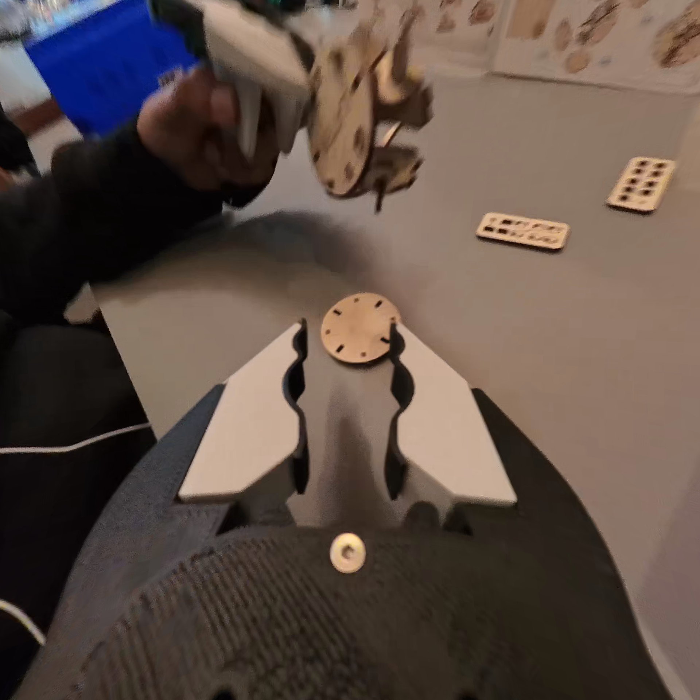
Q1. Tell me if the spot at (x=229, y=100) is nearer to the camera than 390 millimetres.
A1. yes

Q2. From where this photo was taken, how far away is the spot at (x=420, y=56)?
A2. The depth is 343 millimetres.

Q3. If you measured straight from the spot at (x=127, y=166) to the spot at (x=178, y=89) with a ruler, what would you get?
A3. About 93 millimetres apart.

